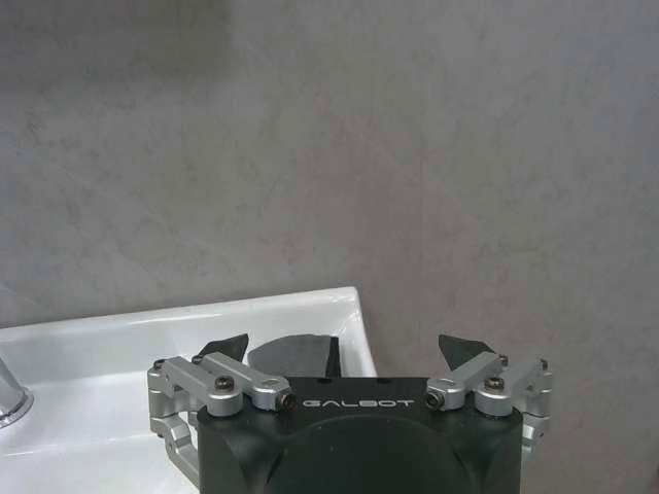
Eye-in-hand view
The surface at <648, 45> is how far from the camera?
Estimated at 404 mm.
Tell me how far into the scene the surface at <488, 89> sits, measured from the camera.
406 mm or so.
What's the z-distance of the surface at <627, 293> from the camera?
541 mm from the camera.
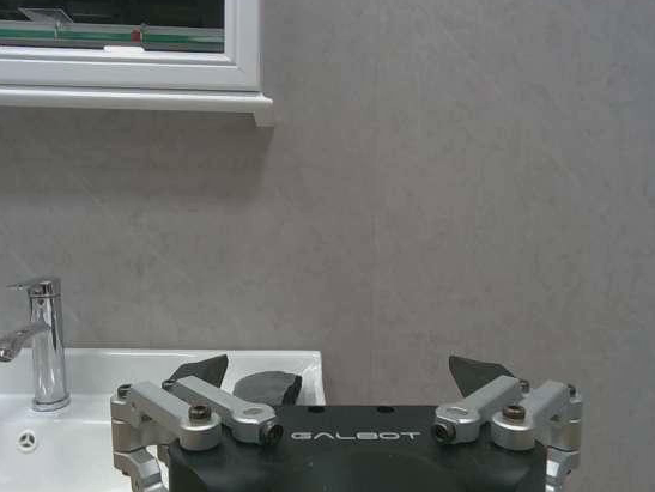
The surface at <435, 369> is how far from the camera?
Estimated at 790 mm.
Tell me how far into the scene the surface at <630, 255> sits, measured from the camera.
806 mm or so.
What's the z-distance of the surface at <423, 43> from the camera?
767 mm from the camera.
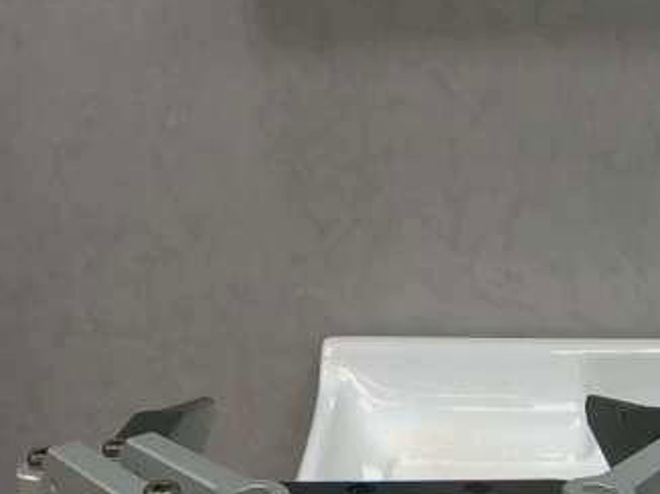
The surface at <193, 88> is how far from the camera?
Estimated at 634 mm.
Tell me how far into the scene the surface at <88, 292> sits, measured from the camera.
686 mm or so.
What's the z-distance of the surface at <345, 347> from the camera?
651 mm from the camera.
